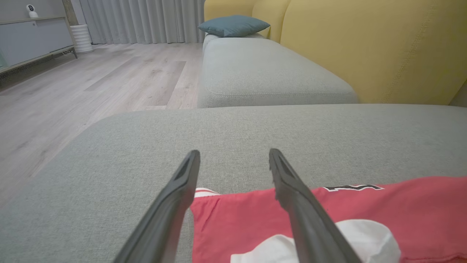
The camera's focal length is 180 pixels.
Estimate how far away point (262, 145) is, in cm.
27.5
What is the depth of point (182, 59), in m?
2.239
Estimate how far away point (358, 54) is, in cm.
65.6
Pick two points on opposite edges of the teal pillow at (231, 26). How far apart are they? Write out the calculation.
True size ≈ 64.0 cm
Endpoints: (199, 26), (269, 26)
Size in pixels = 269 - 199 = 70 px
